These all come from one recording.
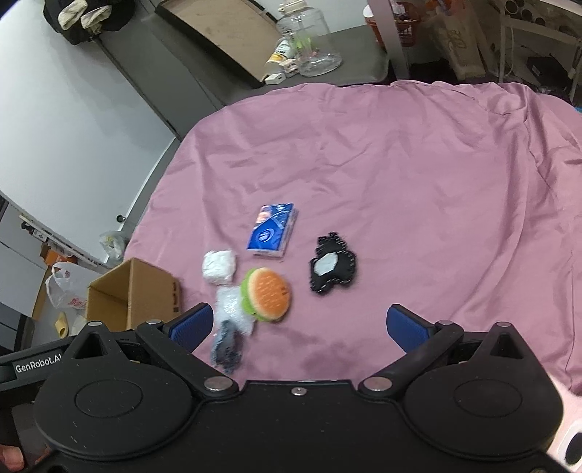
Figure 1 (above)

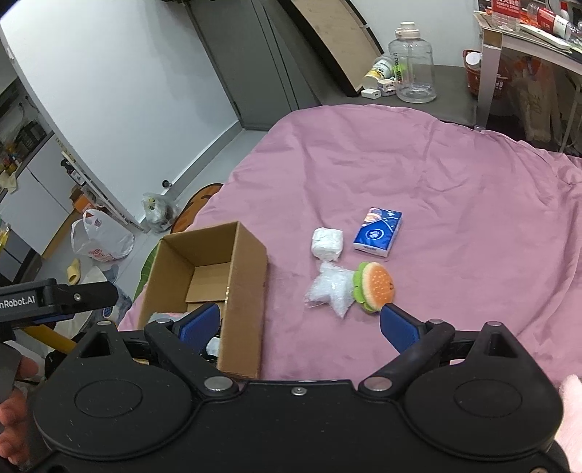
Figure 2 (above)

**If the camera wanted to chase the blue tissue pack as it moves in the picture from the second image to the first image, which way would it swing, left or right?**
left

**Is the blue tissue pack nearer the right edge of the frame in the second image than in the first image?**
yes

